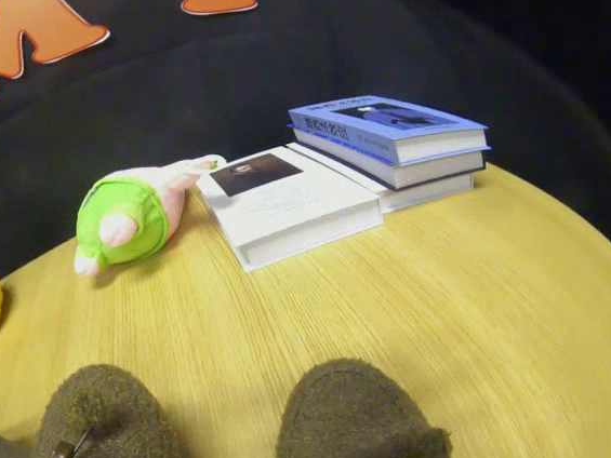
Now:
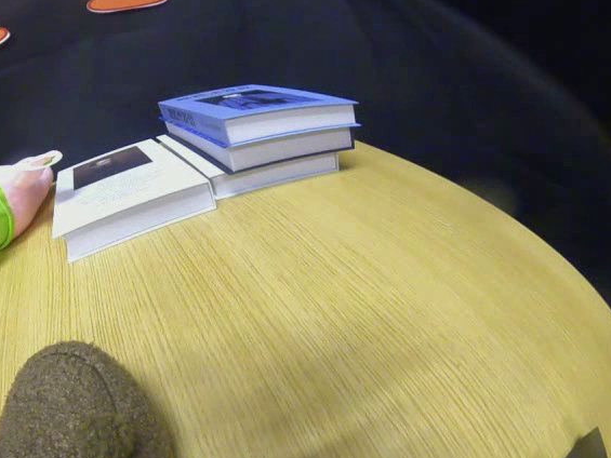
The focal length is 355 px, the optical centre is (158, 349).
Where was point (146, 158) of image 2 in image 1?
[293, 167]
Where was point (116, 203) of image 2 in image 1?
[293, 213]
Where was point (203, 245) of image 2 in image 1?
[388, 260]
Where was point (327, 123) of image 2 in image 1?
[467, 146]
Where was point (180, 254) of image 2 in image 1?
[368, 268]
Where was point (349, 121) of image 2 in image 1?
[482, 144]
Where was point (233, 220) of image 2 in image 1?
[404, 236]
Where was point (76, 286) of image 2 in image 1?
[266, 297]
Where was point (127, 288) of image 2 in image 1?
[326, 301]
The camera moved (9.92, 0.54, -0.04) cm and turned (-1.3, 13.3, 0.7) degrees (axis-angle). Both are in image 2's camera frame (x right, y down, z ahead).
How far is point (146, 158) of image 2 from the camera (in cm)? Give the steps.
Same point in image 1: (293, 167)
Lens distortion: too large to triangulate
Depth: about 40.7 cm
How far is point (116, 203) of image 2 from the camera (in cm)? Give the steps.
Same point in image 1: (293, 213)
Lens distortion: too large to triangulate
Depth: about 32.5 cm
